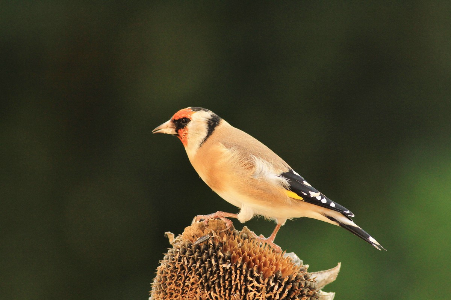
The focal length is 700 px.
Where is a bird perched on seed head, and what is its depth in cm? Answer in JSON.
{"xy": [251, 175], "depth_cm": 33.1}
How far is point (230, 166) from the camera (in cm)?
33.1
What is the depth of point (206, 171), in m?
0.336
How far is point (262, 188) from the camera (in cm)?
33.0
